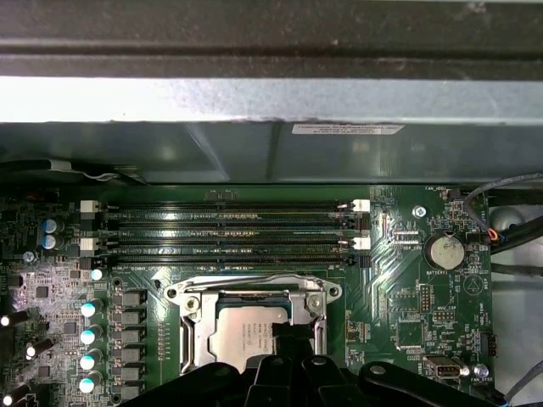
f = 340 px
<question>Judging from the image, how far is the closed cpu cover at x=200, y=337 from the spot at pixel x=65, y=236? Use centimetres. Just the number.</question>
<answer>9.8</answer>
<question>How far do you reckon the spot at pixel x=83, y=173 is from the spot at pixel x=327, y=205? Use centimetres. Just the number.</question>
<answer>13.2</answer>
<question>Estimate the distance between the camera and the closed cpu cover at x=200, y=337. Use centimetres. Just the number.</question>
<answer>18.7</answer>
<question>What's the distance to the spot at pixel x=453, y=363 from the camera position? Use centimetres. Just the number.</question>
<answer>18.7</answer>
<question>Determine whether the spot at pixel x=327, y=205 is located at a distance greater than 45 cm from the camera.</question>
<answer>no</answer>
